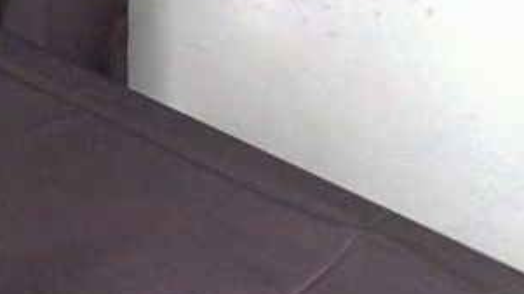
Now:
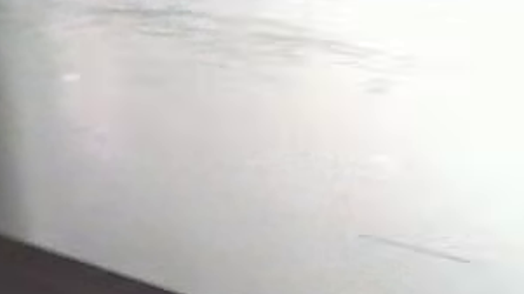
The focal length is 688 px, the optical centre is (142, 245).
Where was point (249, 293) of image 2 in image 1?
[396, 195]
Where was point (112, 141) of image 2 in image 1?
[271, 11]
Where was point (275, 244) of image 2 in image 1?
[438, 147]
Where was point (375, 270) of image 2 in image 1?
out of view
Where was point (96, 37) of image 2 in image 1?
out of view
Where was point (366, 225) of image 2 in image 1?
out of view
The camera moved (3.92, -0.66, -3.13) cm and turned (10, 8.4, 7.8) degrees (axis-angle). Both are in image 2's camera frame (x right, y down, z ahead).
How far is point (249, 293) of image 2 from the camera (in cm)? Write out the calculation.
Same point in image 1: (396, 195)
Lens distortion: small
With the camera's turn undone = (396, 195) rotated by (-10, -8.4, -7.8) degrees = (286, 289)
Shift in x = 286 - 249 = 37 px
Pixels from centre = 286 - 142 = 144 px
Depth = (focal length * move right - pixels from centre * move ahead) / shift = (688 * 3.92 - 144 * (-3.13)) / 37 = (2696.96 - (-450.72)) / 37 = 3147.68 / 37 = 85.1 cm
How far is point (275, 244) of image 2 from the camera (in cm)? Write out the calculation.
Same point in image 1: (438, 147)
Lens distortion: small
With the camera's turn undone = (438, 147) rotated by (-10, -8.4, -7.8) degrees = (315, 239)
Shift in x = 315 - 275 = 40 px
Pixels from centre = 315 - 142 = 173 px
Depth = (focal length * move right - pixels from centre * move ahead) / shift = (688 * 3.92 - 173 * (-3.13)) / 40 = (2696.96 - (-541.49)) / 40 = 3238.45 / 40 = 81.0 cm
